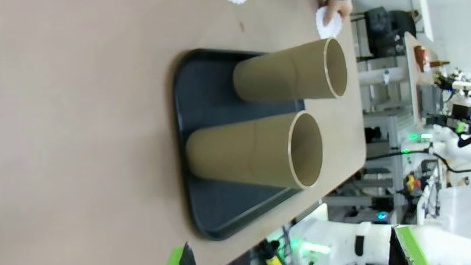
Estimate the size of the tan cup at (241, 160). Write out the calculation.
Physical size: about 16.7 cm
Edges: (190, 169), (322, 146)
Size in the image = sqrt((322 - 190)^2 + (169 - 146)^2) = 134 px
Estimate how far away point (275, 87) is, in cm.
51.1
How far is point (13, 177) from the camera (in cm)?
26.1
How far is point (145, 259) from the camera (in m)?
0.377
